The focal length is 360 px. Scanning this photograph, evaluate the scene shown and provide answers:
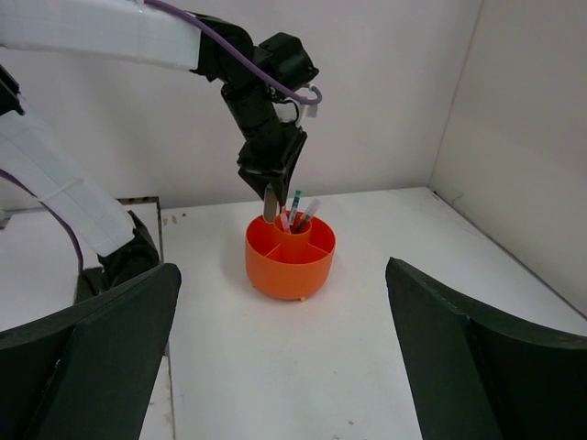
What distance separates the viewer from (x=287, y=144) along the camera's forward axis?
0.526m

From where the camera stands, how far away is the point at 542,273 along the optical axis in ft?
2.381

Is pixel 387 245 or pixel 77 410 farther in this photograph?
pixel 387 245

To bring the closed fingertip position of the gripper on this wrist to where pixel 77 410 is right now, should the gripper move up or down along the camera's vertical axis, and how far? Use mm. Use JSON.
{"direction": "down", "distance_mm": 23}

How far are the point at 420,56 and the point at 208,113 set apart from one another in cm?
49.5

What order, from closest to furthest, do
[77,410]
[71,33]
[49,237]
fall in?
[77,410], [71,33], [49,237]

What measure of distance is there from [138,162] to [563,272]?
2.863 feet

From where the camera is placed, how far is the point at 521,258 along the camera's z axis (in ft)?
2.519

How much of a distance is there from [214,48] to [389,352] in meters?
0.470

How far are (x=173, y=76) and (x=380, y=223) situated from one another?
52.6cm

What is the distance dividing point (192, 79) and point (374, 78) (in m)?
0.400

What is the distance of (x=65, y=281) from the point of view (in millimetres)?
582

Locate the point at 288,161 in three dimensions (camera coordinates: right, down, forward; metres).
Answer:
(-0.010, -0.089, 0.532)

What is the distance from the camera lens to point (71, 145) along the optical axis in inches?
27.28

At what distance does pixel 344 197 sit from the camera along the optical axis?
0.903 m

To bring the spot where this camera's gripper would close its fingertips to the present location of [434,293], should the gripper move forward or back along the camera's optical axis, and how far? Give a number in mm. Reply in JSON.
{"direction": "back", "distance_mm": 47}

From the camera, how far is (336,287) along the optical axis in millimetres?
639

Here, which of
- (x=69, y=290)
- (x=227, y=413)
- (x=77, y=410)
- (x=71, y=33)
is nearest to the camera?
(x=77, y=410)

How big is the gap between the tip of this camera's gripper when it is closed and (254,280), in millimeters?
445

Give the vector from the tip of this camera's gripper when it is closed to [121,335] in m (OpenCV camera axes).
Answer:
(-0.043, 0.012, -0.049)

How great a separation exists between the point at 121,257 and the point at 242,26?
482 mm

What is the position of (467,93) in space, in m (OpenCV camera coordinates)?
(0.416, -0.311, 0.869)

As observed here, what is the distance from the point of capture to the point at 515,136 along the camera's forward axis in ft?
2.480

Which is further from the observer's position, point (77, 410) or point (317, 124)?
point (317, 124)

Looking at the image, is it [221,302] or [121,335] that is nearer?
[121,335]

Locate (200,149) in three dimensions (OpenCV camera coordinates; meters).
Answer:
(-0.204, -0.156, 0.779)

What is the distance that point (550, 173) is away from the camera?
2.268 ft
